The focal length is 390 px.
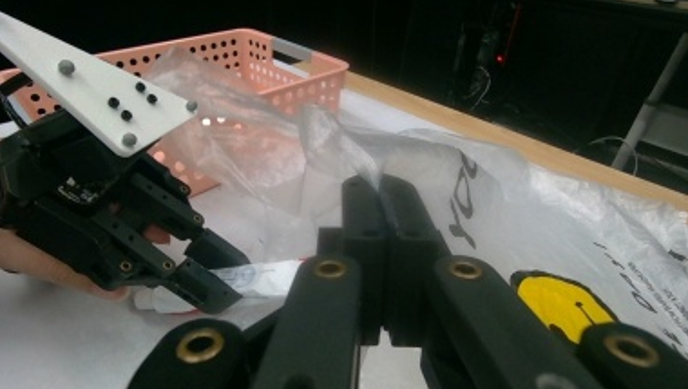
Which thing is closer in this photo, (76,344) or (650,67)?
(76,344)

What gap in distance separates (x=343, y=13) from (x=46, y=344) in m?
1.460

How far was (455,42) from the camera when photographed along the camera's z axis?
1609mm

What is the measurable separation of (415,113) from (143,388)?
0.530 m

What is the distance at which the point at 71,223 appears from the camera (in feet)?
0.605

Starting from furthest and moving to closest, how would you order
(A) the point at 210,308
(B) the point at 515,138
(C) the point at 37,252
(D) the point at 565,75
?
(D) the point at 565,75
(B) the point at 515,138
(A) the point at 210,308
(C) the point at 37,252

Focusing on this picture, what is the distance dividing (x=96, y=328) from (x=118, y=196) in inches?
3.68

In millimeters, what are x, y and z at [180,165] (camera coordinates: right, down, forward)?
(-139, -25, 334)

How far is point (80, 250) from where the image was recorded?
19.0 cm

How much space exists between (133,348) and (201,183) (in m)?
0.158

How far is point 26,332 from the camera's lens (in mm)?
243

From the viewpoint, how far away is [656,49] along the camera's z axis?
1.315 meters

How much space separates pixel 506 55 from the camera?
1.872 m

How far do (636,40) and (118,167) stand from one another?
5.611ft

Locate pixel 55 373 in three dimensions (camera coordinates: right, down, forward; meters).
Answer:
(-0.165, 0.102, 0.222)

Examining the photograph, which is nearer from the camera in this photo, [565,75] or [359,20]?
[359,20]

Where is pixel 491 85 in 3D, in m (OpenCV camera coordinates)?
(0.726, -0.535, 1.936)

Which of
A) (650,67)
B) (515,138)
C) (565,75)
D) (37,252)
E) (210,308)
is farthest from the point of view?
(565,75)

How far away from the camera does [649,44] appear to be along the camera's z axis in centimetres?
133.0

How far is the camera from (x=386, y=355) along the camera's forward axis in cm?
23.0

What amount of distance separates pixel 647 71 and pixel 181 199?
1652 mm

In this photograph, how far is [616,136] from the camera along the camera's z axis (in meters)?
1.496

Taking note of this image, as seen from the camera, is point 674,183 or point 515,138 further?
point 674,183
